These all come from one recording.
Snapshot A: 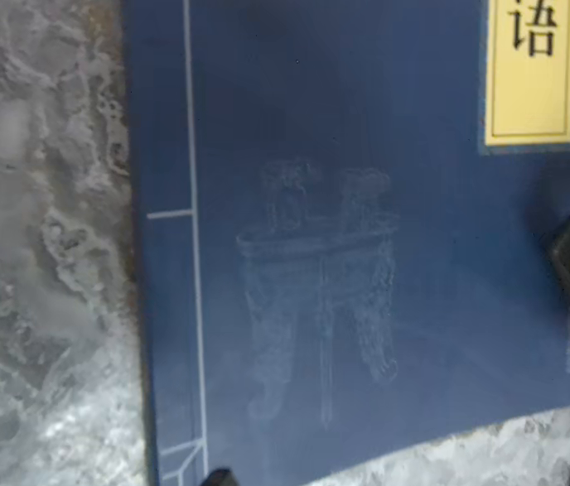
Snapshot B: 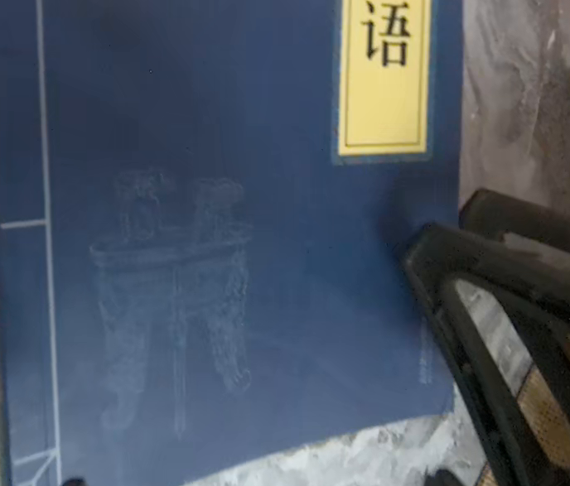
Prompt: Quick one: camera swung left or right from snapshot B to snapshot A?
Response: left

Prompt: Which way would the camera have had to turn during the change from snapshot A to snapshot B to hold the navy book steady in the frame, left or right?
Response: left

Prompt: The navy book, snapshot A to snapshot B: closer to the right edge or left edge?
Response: left edge

